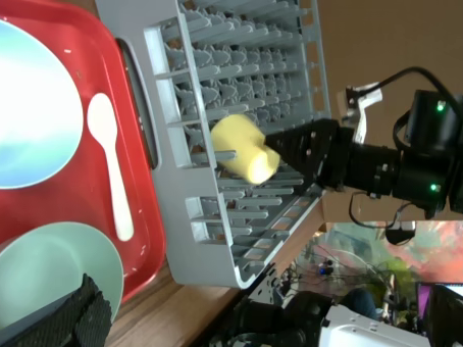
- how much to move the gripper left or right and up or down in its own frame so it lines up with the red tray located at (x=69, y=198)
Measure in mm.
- 189 millimeters left, 79 millimeters down.
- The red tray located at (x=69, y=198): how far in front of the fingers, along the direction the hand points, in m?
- 0.207 meters.
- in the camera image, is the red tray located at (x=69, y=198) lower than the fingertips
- No.
